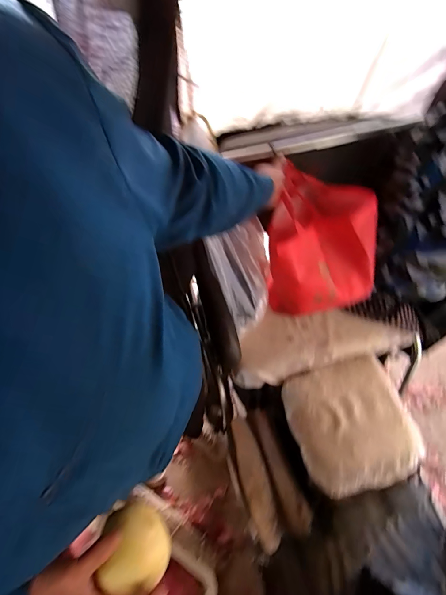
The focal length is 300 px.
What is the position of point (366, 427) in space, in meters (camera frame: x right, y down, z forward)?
(0.346, 0.314, 0.718)

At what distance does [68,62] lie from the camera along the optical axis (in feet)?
0.526

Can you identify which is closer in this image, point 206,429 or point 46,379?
point 46,379

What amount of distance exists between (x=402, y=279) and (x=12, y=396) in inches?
34.14

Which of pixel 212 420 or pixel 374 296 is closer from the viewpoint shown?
pixel 374 296

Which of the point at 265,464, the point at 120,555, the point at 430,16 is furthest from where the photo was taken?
the point at 265,464

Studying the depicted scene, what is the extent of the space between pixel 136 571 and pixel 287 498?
534 mm

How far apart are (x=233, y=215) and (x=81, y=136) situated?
314 mm

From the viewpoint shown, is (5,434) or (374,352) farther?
(374,352)

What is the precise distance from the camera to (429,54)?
655 millimetres

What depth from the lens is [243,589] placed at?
107.6cm

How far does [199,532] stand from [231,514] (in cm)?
13.4

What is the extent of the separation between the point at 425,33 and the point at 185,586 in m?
1.305

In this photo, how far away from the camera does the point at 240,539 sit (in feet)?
3.746

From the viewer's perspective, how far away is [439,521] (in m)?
1.024

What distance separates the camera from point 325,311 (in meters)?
0.803

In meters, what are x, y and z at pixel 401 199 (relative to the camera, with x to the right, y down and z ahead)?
(0.436, -0.239, 0.741)

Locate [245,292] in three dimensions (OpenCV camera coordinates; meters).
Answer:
(0.050, -0.011, 0.659)

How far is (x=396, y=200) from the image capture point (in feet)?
2.477

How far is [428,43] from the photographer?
0.648m

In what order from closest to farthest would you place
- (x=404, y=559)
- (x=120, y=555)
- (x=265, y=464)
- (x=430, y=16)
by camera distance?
1. (x=120, y=555)
2. (x=430, y=16)
3. (x=265, y=464)
4. (x=404, y=559)

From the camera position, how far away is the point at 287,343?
2.619 feet

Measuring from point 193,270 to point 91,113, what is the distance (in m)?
0.485
